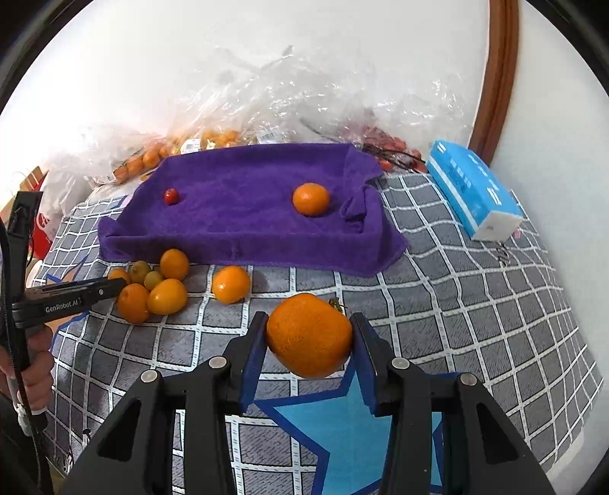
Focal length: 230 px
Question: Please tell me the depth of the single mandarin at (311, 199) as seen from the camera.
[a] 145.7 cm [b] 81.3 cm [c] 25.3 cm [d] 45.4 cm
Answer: c

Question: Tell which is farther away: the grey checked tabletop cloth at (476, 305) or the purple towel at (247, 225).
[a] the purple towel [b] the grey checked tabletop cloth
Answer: a

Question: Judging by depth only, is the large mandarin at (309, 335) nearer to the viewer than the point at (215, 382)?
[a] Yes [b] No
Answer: b

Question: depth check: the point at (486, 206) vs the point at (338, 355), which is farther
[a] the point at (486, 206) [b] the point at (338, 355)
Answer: a

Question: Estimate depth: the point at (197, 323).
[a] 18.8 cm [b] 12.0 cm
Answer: a

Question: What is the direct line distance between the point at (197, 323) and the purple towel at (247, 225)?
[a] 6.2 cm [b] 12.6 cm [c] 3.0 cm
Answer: b

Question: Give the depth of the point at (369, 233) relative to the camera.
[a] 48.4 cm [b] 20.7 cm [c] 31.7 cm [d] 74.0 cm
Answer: b

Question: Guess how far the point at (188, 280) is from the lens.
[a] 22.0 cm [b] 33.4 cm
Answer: a

